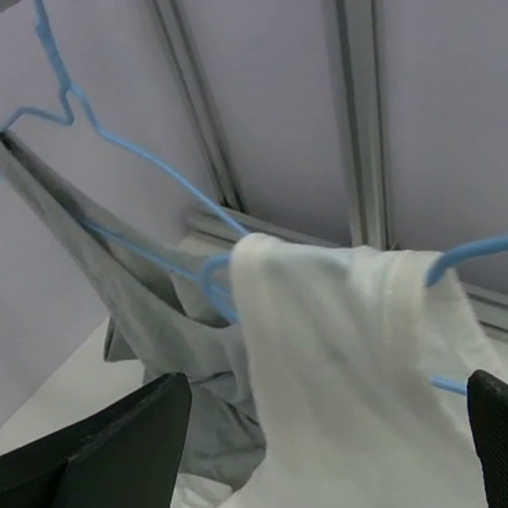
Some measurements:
> Which way, left or right, is the wrong direction to pan the camera to centre the grey garment located at (x=165, y=319)?
right
> Say someone nudges the grey garment located at (x=165, y=319) straight away from the middle of the picture. Would it slide right or left?
left
